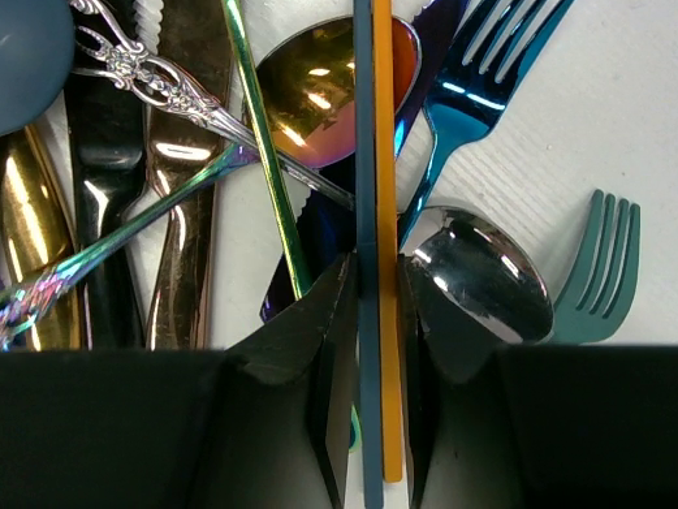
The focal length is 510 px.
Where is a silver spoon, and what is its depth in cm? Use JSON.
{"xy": [479, 267], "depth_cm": 14.7}
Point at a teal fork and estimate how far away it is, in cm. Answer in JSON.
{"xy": [592, 306], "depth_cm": 16.5}
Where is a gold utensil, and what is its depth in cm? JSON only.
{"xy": [37, 241], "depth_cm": 14.0}
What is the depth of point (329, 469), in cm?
7.2
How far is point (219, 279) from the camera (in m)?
0.15
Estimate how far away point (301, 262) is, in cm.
14.8
